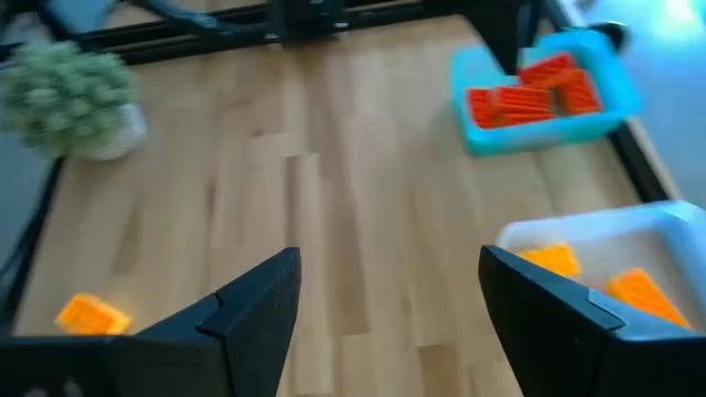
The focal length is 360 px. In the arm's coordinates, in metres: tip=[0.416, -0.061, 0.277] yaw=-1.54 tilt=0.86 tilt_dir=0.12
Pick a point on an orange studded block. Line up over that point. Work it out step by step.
Orange studded block: at (543, 75)
Going straight down, the gripper lands at: (398, 353)
Gap right in the picture ≈ 0.197 m
Gap up in the picture ≈ 0.318 m
Picture right, in the arm's axes = (cos(yaw), sin(yaw)) = (cos(-1.54), sin(-1.54)) = (0.031, -1.000)
Picture up, in the arm's axes = (-sin(yaw), cos(yaw)) = (1.000, 0.031)
Move = gap right × picture right + gap up × picture up = 0.197 × (0.031, -1.000) + 0.318 × (1.000, 0.031) = (0.324, -0.187) m
Target = tip + move = (0.416, -0.061) + (0.324, -0.187) = (0.740, -0.248) m
Length of the move = √(0.324² + (-0.187)²) = 0.374 m
Already lined up (within 0.02 m)? 0.374 ≥ 0.02, so no
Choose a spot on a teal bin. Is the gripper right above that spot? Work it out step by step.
Teal bin: at (477, 72)
Going straight down, the gripper lands at: (398, 353)
Gap right in the picture ≈ 0.116 m
Gap up in the picture ≈ 0.331 m
Picture right, in the arm's axes = (cos(yaw), sin(yaw)) = (cos(-1.54), sin(-1.54)) = (0.031, -1.000)
Picture up, in the arm's axes = (-sin(yaw), cos(yaw)) = (1.000, 0.031)
Move = gap right × picture right + gap up × picture up = 0.116 × (0.031, -1.000) + 0.331 × (1.000, 0.031) = (0.335, -0.106) m
Target = tip + move = (0.416, -0.061) + (0.335, -0.106) = (0.751, -0.167) m
Length of the move = √(0.335² + (-0.106)²) = 0.351 m
Lined up (within 0.02 m)? 0.351 ≥ 0.02, so no
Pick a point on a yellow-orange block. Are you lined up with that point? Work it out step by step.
Yellow-orange block: at (89, 318)
Going straight down, the gripper lands at: (398, 353)
Gap right in the picture ≈ -0.327 m
Gap up in the picture ≈ 0.032 m
Picture right, in the arm's axes = (cos(yaw), sin(yaw)) = (cos(-1.54), sin(-1.54)) = (0.031, -1.000)
Picture up, in the arm's axes = (-sin(yaw), cos(yaw)) = (1.000, 0.031)
Move = gap right × picture right + gap up × picture up = -0.327 × (0.031, -1.000) + 0.032 × (1.000, 0.031) = (0.022, 0.328) m
Target = tip + move = (0.416, -0.061) + (0.022, 0.328) = (0.438, 0.267) m
Length of the move = √(0.022² + 0.328²) = 0.329 m
Lined up (within 0.02 m)? 0.329 ≥ 0.02, so no
